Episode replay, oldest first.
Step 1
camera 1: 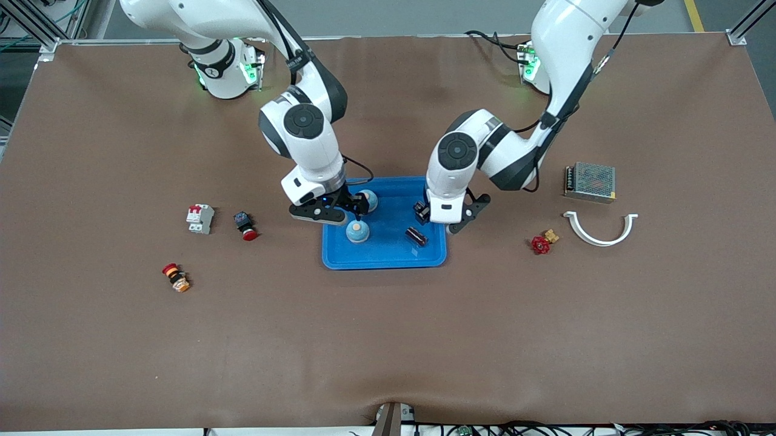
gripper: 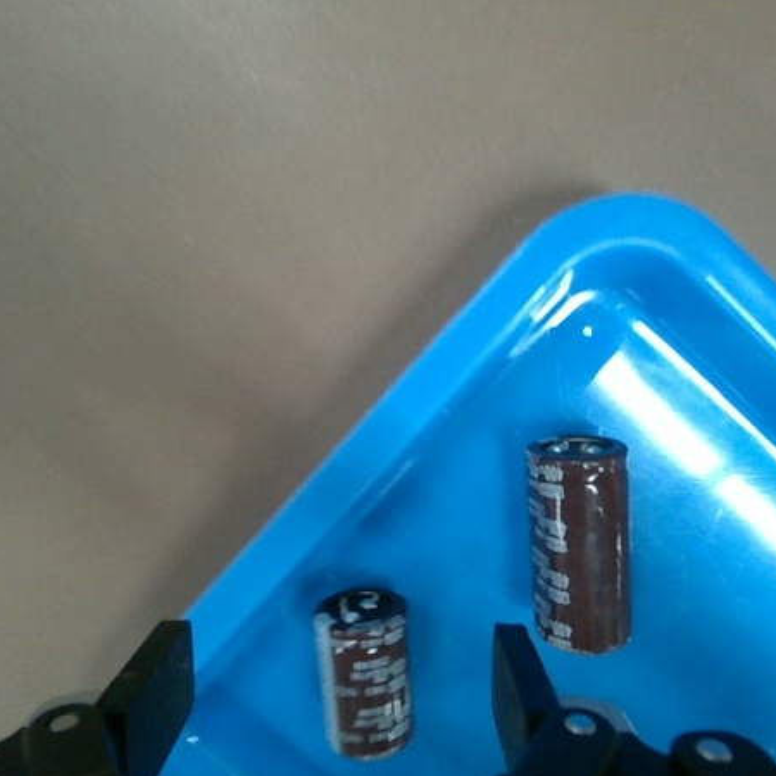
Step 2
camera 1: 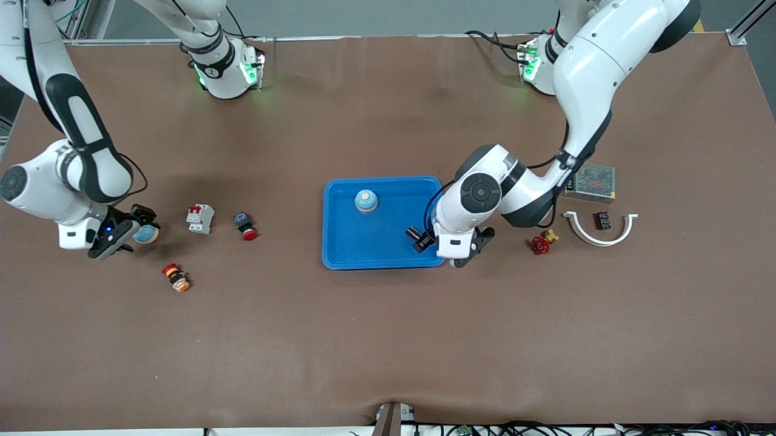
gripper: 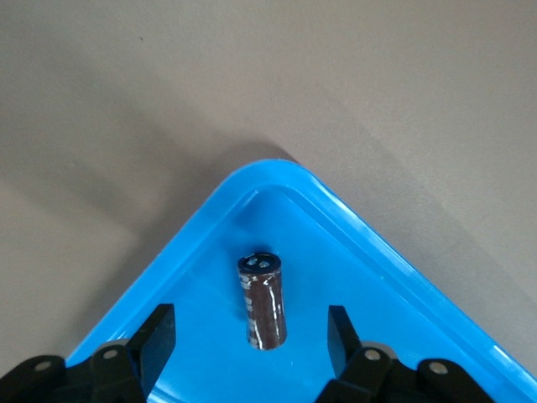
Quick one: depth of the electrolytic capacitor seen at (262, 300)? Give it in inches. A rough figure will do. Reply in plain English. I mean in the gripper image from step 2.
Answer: The electrolytic capacitor seen at (262, 300) sits about 8in away.
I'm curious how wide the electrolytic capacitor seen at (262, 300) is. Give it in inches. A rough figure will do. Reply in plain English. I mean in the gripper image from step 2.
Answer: 1in
